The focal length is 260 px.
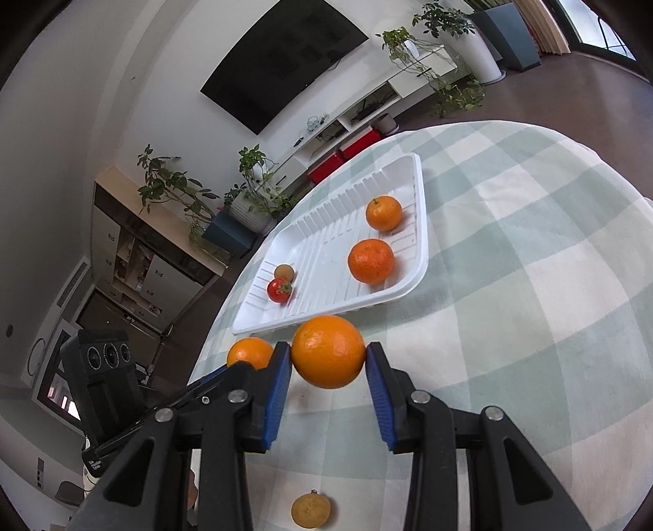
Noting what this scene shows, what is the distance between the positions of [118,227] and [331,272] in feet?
12.886

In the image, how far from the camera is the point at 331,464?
0.135 meters

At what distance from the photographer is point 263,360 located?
169 millimetres

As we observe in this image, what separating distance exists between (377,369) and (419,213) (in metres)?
0.129

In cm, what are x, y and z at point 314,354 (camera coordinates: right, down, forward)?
(-0.5, 3.8, 10.6)

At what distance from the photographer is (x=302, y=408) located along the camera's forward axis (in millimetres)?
188

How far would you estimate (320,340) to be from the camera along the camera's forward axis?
0.355ft

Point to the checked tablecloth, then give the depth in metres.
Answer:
(533, 287), 0.109 metres

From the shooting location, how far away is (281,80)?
168.3 cm

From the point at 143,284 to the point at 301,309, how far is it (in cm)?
458.6

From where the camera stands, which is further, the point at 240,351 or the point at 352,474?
the point at 240,351

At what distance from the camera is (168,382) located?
249.4cm

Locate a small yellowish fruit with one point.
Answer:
[311, 510]

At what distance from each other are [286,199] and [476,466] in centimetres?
232.2

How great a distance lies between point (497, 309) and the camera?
0.398 ft

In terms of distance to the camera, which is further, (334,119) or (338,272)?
(334,119)

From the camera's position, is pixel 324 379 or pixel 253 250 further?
pixel 253 250

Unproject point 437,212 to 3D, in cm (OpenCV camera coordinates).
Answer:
(9.9, -5.0, 21.2)

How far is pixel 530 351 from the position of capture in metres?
0.092
